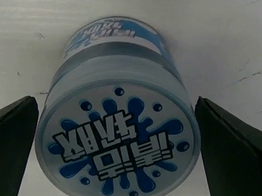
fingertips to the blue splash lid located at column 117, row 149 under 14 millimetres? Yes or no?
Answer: no
